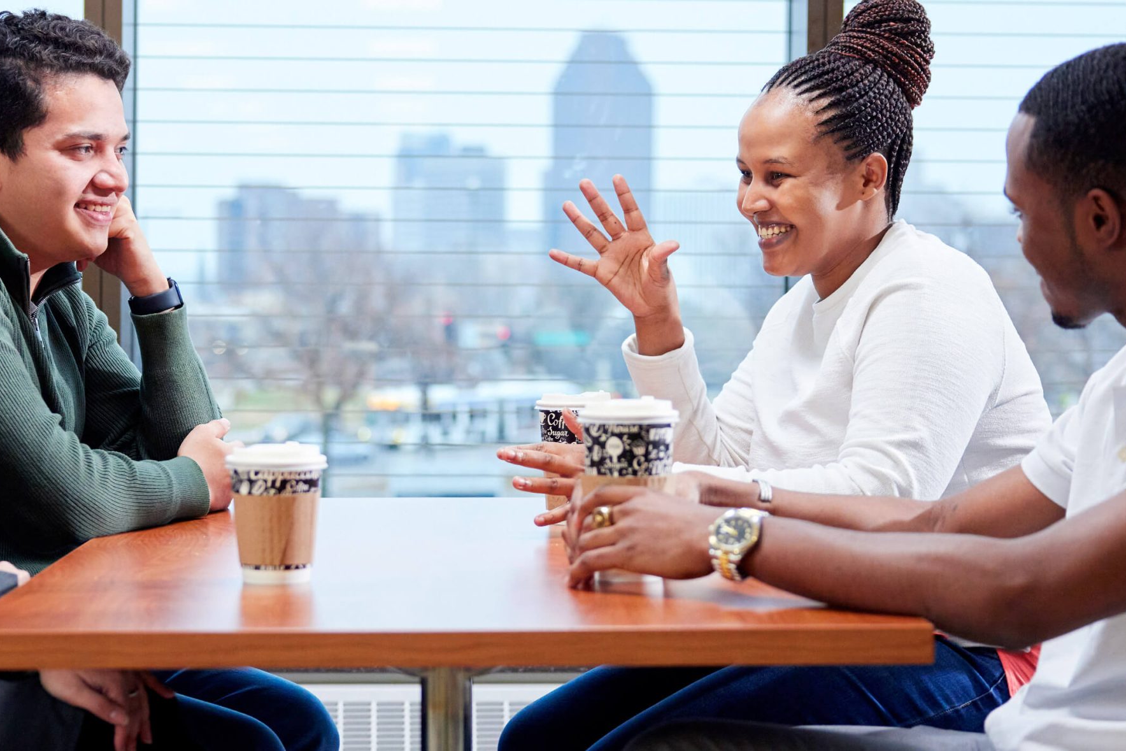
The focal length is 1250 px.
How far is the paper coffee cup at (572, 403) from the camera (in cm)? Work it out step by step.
Edges: (538, 398), (610, 398)
Physical size ≈ 9.2 cm
Size in pixels = 610 - 538 = 72 px
Distance = focal length · physical size / size in pixels = 1250 · 9.2 / 72 = 159.7 cm
